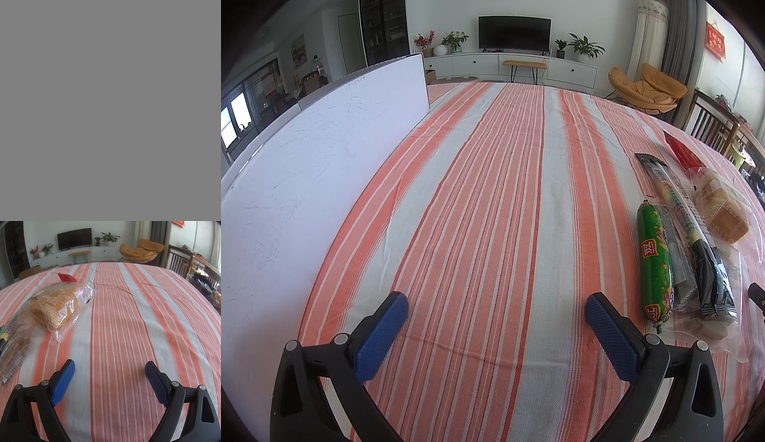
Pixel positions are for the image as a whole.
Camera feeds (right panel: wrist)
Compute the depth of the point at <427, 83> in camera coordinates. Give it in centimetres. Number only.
201

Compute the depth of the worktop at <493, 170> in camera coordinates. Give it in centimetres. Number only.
18

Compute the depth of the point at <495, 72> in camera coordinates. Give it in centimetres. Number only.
202

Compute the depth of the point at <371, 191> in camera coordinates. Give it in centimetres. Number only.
17

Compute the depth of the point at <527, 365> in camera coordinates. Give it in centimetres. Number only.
9

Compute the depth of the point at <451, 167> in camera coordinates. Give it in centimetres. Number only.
19

